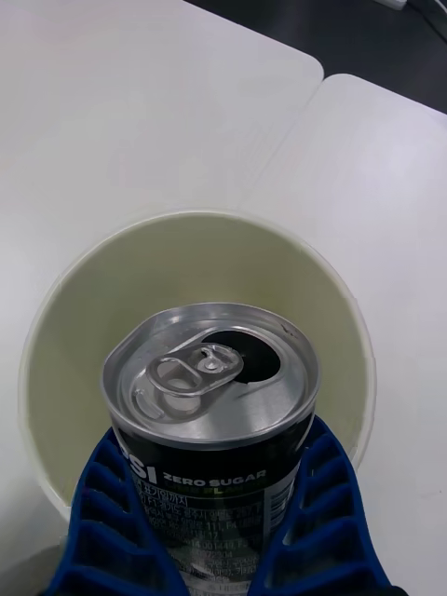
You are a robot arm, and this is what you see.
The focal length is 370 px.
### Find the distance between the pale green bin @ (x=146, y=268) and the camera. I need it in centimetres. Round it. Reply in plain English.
Roughly 27 centimeters.

